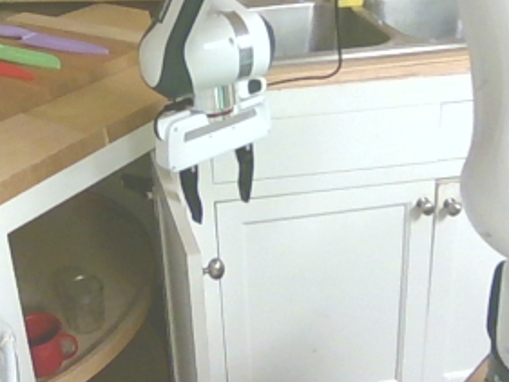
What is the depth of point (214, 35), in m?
0.906
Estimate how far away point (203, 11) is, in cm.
82.8
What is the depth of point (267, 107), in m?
1.106
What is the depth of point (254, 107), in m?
1.101
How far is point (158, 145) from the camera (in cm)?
102.8
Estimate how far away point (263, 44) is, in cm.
92.7
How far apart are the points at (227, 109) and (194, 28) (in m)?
0.237
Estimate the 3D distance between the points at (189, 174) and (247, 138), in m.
0.112
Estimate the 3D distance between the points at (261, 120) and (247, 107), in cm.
3.6
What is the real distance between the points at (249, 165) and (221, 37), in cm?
28.6
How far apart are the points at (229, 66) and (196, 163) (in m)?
0.203
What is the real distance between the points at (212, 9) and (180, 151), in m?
0.209
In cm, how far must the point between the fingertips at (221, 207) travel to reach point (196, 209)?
5.2
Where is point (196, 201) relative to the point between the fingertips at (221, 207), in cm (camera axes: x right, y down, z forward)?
-4.0, -1.5, -4.4
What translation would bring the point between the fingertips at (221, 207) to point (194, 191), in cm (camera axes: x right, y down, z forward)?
-4.3, -3.2, -5.2
